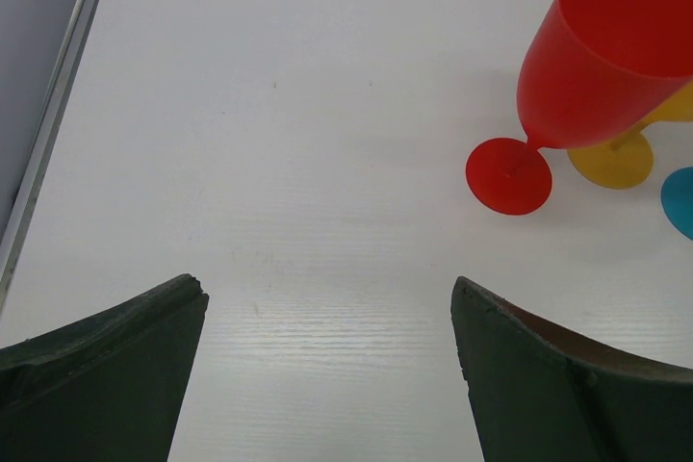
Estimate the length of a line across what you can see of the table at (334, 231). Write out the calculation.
Physical span ≈ 54.3 cm
Opposite edges: (29, 231), (677, 231)
Apparent span = 677 - 29 = 648 px
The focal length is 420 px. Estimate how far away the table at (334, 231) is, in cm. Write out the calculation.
Distance = focal length · physical span / apparent span = 420 · 54.3 / 648 = 35.2 cm
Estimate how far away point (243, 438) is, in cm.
29.2
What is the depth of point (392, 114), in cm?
38.6
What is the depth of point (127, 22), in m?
0.428
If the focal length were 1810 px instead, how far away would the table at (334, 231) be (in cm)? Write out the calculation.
Distance = focal length · physical span / apparent span = 1810 · 54.3 / 648 = 151.7 cm
